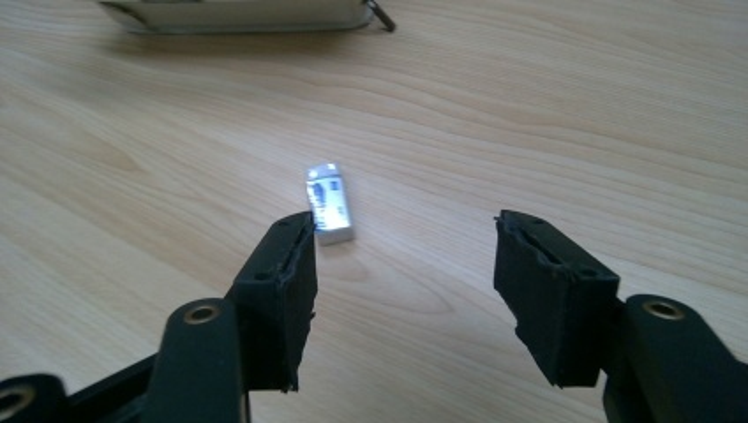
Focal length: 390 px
[request] Tell me the distance between the camera and the small white eraser at (329, 210). Answer in centimeters. Roughly is fine. Write numbers in words.
[reply] eighteen centimetres
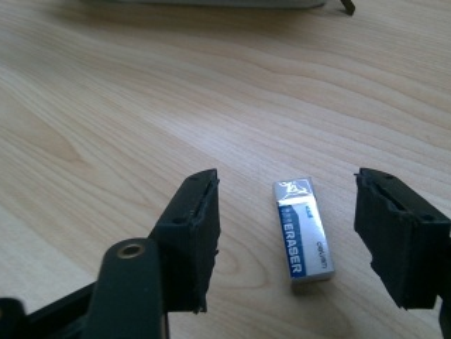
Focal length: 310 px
[request] Tell me the distance between the camera and the white eraser at (302, 232). Answer in centimeters. Roughly is fine. Write numbers in words.
[reply] twelve centimetres
